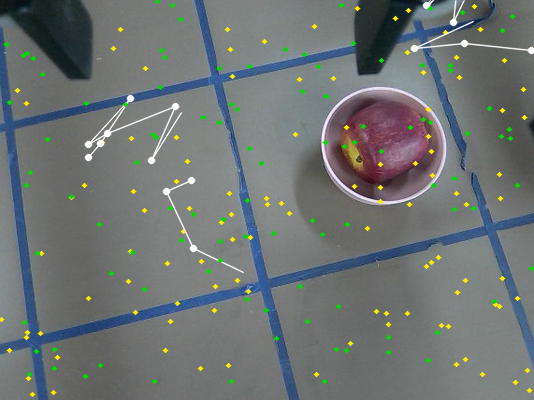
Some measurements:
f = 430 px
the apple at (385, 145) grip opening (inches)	3.2
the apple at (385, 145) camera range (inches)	16.4
